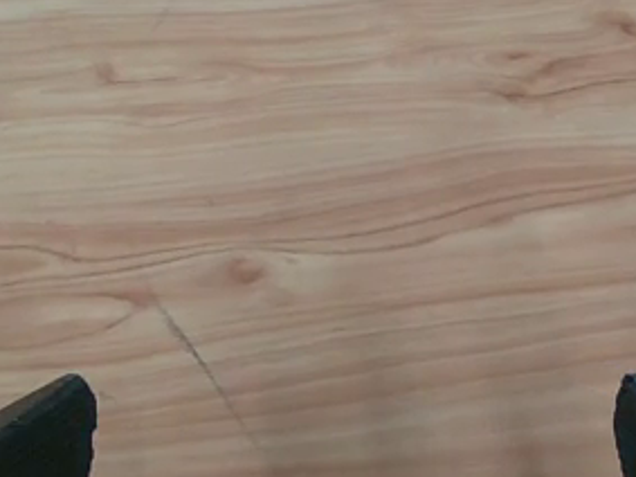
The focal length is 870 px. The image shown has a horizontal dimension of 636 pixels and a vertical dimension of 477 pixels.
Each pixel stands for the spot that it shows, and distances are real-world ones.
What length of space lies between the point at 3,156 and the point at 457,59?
13.9 cm

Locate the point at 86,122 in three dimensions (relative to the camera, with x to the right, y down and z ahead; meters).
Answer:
(-0.069, -0.034, 0.266)

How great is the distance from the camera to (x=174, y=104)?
267 mm

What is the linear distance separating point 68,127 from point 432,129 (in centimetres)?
10.8

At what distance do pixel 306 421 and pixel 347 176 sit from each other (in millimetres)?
73

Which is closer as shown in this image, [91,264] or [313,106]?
[91,264]

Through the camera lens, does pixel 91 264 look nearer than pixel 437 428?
No

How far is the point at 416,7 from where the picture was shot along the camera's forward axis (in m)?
0.280

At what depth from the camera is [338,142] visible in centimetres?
25.6

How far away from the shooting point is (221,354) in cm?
22.5

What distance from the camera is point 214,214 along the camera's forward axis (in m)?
0.247

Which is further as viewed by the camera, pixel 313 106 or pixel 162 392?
pixel 313 106

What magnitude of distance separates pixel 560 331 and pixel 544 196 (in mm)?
41

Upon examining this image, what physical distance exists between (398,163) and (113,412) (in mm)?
104

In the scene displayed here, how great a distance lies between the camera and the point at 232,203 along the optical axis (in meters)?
0.248

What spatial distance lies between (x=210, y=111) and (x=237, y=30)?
0.106 ft

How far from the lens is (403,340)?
0.223 metres

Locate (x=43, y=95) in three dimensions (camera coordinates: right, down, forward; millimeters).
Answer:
(-83, -43, 272)

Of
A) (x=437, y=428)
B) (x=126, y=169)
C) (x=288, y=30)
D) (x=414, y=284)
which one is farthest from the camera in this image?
(x=288, y=30)

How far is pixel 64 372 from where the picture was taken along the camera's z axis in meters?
0.226

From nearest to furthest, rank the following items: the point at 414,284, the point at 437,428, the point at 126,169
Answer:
the point at 437,428 < the point at 414,284 < the point at 126,169

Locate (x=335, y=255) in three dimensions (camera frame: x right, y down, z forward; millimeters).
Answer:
(5, 5, 238)

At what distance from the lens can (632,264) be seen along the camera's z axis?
230mm
